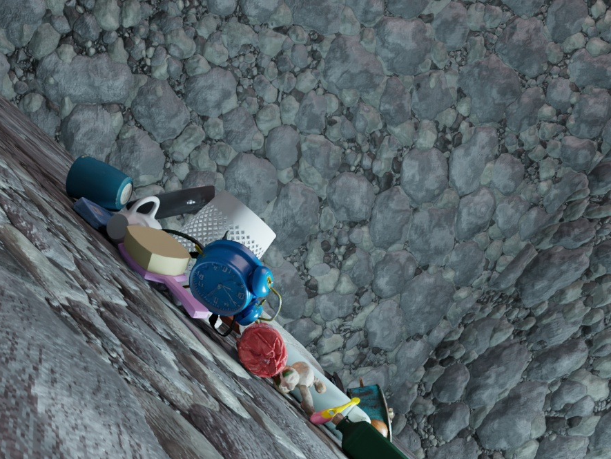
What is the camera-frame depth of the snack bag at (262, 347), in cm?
101.6
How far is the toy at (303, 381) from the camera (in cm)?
104.4
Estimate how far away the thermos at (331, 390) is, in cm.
114.9
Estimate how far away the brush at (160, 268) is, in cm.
95.8
